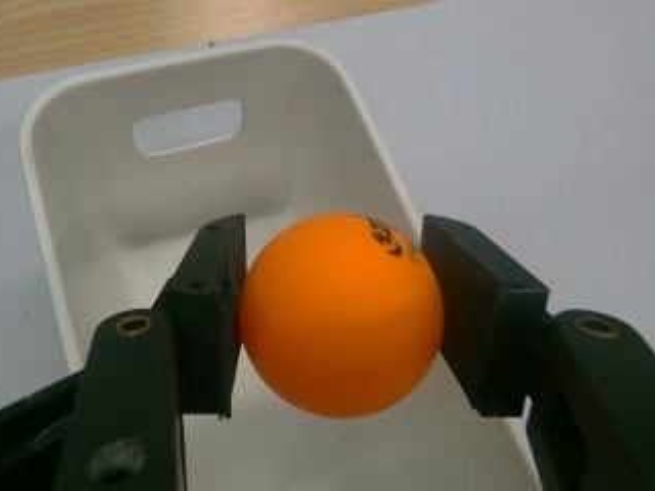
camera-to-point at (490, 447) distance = 12.1 centimetres
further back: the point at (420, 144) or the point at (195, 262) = the point at (420, 144)
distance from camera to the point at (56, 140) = 12.6 centimetres
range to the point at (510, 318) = 7.6 centimetres
